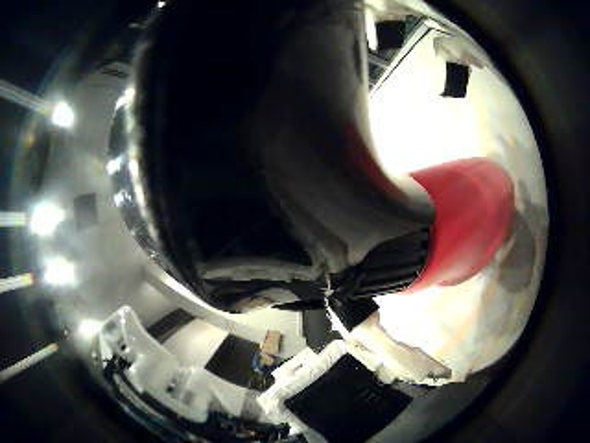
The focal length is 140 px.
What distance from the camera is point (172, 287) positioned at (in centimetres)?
278.4

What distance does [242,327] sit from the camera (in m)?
2.37
